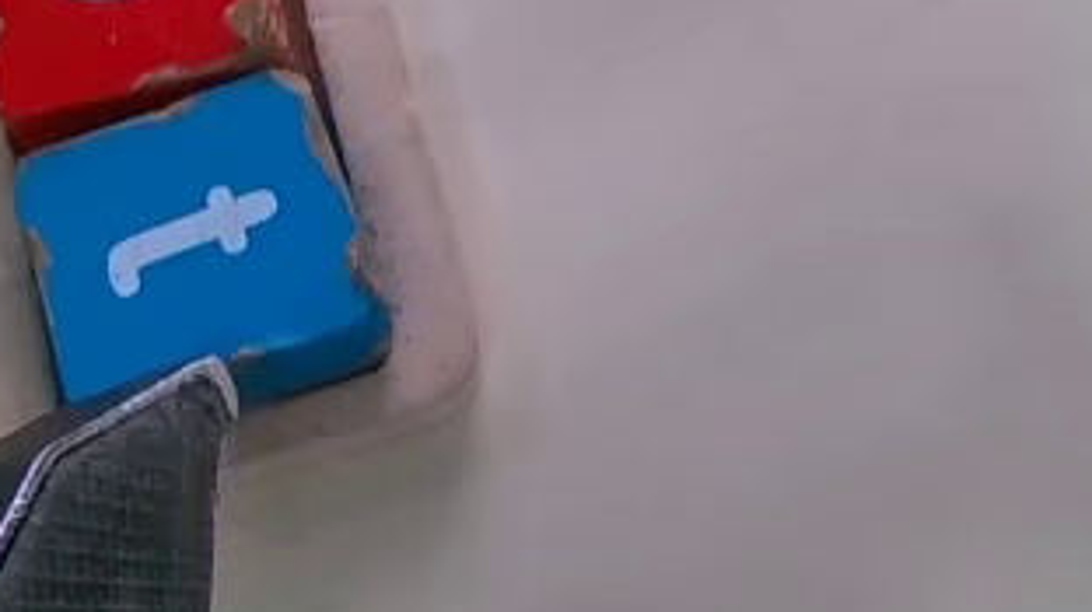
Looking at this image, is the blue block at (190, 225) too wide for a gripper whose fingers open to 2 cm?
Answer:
yes
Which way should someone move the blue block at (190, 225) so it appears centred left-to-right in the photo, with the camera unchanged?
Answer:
right
